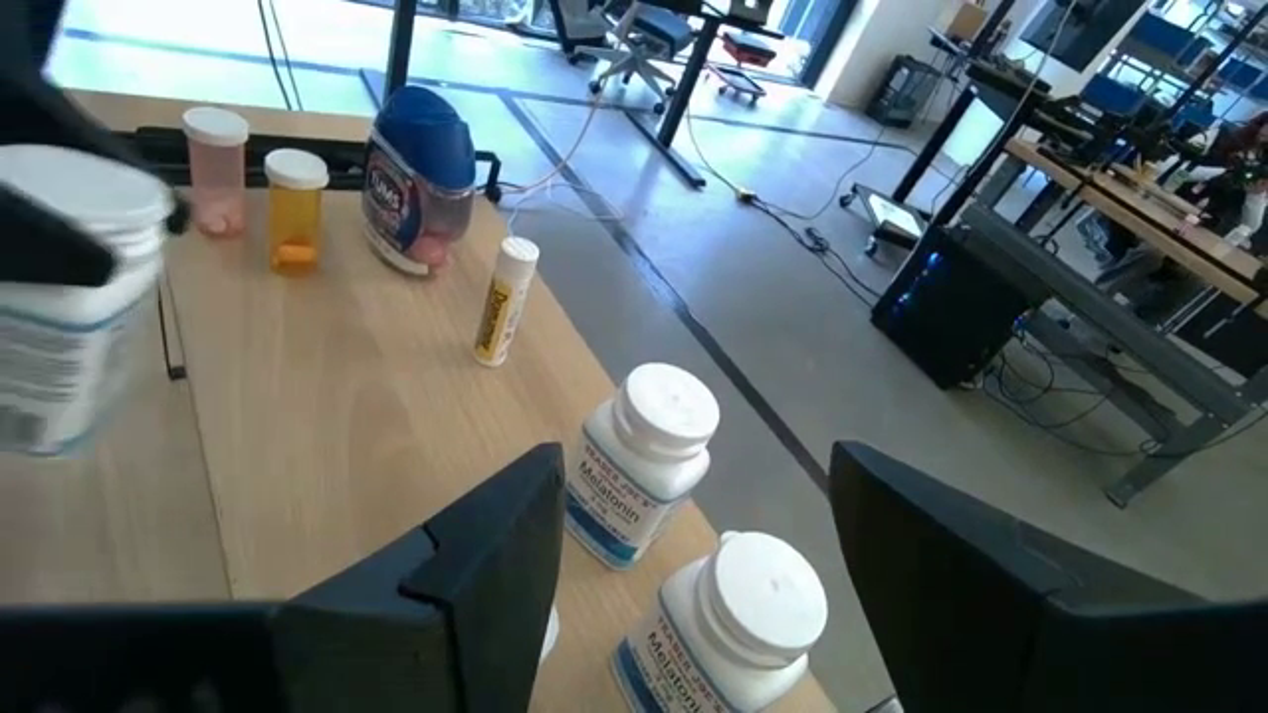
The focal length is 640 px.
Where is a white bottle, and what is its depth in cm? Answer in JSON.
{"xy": [640, 458], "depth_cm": 23.7}
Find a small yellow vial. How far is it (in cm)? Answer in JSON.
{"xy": [298, 175], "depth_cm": 30.7}
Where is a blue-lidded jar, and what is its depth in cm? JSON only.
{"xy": [421, 151], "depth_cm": 31.9}
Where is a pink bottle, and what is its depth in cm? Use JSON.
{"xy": [218, 129], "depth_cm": 30.5}
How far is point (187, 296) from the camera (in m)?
0.300
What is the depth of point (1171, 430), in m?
2.404
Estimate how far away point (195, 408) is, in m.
0.262
